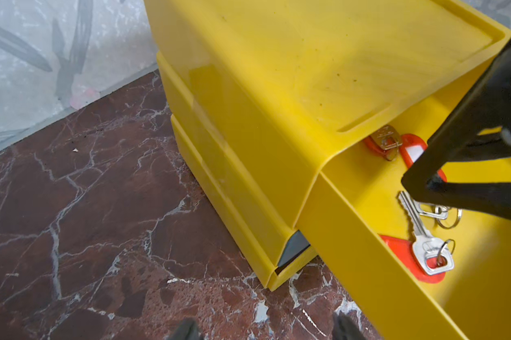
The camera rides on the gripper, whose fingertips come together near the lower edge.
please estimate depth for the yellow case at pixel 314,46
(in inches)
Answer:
Somewhere near 6.2 in.
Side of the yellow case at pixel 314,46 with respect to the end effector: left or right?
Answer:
The answer is right.
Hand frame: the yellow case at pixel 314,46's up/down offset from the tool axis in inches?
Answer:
Target offset 3.1 in up.
